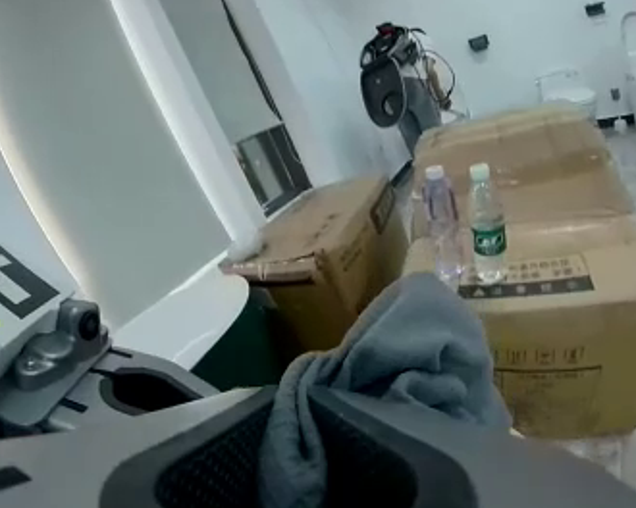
**depth of the spot at column 265, row 160 relative to the cloth at column 397, row 341, how much more
(in mm) Just the number.**
1796

**Find the real distance, not the image one, between the spot at column 494, row 64 and the cloth at column 397, row 341. (in mm) Just the number.**
3006

**What is the distance between the camera and the spot at column 324, row 451, in mm? Just the number.**
92

**Which of these two is further from the camera: the spot at column 326, row 226, the spot at column 494, row 64?**
spot at column 494, row 64

**Tell me the distance between the camera and the spot at column 450, row 164. (in mm) Just the number.**
797

**Find the depth of the spot at column 396, row 49. (in mm) Just the number.**
1549

